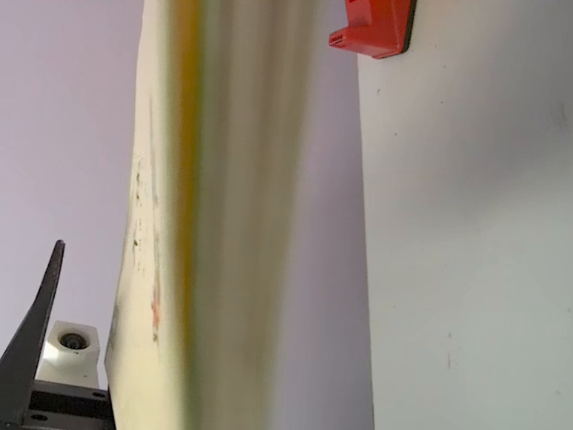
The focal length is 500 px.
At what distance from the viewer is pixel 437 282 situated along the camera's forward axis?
47.3cm

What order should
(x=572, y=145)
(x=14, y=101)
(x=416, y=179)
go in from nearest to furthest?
1. (x=572, y=145)
2. (x=416, y=179)
3. (x=14, y=101)

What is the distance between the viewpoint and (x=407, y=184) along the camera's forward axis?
527mm

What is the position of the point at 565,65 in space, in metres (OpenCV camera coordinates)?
(0.169, -0.088, 0.371)

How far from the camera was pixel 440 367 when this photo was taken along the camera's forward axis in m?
0.457

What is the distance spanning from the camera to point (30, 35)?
618 mm

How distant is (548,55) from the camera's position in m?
0.384

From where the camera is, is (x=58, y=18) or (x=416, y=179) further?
(x=58, y=18)

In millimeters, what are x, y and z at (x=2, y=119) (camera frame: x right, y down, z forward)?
(-366, -116, 579)

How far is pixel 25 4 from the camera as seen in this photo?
24.68 inches

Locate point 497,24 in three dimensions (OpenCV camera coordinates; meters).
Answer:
(0.150, -0.133, 0.428)

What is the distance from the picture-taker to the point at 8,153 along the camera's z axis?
1.875 ft

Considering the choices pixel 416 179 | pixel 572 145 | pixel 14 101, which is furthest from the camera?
pixel 14 101

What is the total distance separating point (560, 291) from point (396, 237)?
18.8cm

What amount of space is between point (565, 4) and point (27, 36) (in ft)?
1.912

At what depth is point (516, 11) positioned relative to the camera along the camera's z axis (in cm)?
41.2

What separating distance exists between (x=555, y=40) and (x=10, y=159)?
0.552 metres

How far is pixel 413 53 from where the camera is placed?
1.747ft

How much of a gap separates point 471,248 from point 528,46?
0.463 feet

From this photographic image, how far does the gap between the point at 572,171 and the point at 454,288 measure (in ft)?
0.421

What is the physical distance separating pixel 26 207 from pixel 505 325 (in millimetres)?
505

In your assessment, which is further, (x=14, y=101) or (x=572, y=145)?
(x=14, y=101)
